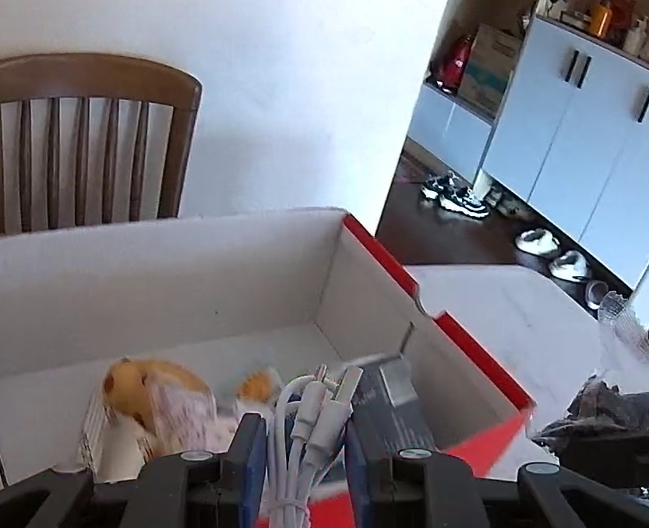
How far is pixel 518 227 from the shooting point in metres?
2.63

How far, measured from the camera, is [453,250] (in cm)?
242.9

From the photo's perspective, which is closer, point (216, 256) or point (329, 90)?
point (216, 256)

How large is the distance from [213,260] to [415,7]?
98.8 cm

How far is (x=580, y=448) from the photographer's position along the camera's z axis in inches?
6.81

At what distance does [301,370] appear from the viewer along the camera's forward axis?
0.44m

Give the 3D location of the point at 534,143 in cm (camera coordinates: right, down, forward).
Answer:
(93.1, -54.0, 243.9)

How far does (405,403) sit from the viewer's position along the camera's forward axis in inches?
13.54

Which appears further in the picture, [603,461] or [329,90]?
[329,90]

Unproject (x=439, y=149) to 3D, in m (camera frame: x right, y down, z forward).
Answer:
(0.601, -0.602, 2.983)

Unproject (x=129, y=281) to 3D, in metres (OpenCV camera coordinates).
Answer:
(-0.128, 0.011, 0.370)

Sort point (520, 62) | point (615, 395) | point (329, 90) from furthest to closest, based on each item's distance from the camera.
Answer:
1. point (520, 62)
2. point (329, 90)
3. point (615, 395)

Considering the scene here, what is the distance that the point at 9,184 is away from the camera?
944 millimetres

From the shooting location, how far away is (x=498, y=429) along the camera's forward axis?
0.28 meters

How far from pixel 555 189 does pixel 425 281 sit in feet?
6.63

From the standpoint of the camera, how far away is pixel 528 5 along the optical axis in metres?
2.51

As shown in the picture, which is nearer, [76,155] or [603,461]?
[603,461]

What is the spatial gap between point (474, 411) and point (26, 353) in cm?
29.5

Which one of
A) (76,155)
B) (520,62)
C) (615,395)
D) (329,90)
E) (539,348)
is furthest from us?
(520,62)

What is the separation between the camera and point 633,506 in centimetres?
7.7

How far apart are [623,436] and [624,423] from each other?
18 millimetres

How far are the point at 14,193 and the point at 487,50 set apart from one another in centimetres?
231.3

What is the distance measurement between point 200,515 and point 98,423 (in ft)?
0.79
